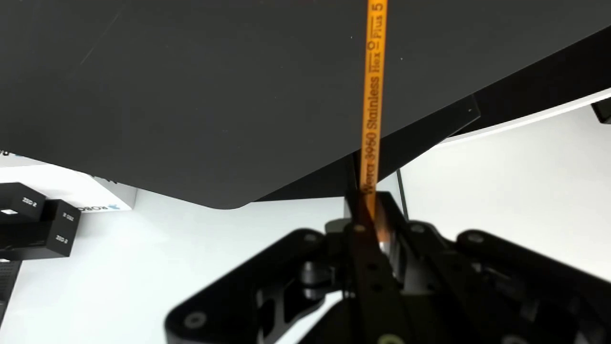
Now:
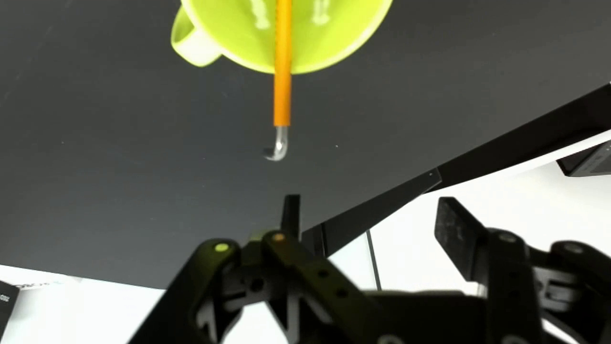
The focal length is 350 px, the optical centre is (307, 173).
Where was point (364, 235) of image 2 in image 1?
[395, 173]
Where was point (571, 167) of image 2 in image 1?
[607, 115]
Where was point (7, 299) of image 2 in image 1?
[72, 219]
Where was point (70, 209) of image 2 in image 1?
[157, 117]
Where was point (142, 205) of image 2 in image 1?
[218, 116]
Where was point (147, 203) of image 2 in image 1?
[223, 114]
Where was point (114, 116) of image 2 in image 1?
[214, 22]
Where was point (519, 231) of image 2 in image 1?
[546, 174]
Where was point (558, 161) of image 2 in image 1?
[594, 108]
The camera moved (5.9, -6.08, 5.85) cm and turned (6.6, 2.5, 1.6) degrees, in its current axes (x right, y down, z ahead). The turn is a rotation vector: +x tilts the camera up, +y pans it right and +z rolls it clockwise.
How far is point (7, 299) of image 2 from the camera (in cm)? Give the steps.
Same point in image 1: (72, 219)
Lens distortion: small
Without the rotation = (72, 219) rotated by (-6.6, -2.5, -1.6) degrees = (45, 270)
Shift in x = 45 - 7 = 38 px
Pixels from centre = 45 - 307 = -262 px
Depth = (focal length × move right - pixels from centre × move ahead) / shift = (350 × 5.9 - (-262) × 5.85) / 38 = (2065 - (-1532.7)) / 38 = 3597.7 / 38 = 94.7 cm
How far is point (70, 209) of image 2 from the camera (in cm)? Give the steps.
Same point in image 1: (157, 117)
Lens distortion: small
Without the rotation = (157, 117) rotated by (-6.6, -2.5, -1.6) degrees = (139, 162)
Shift in x = 139 - 70 = 69 px
Pixels from centre = 139 - 307 = -168 px
Depth = (focal length × move right - pixels from centre × move ahead) / shift = (350 × 5.9 - (-168) × 5.85) / 69 = (2065 - (-982.8)) / 69 = 3047.8 / 69 = 44.2 cm
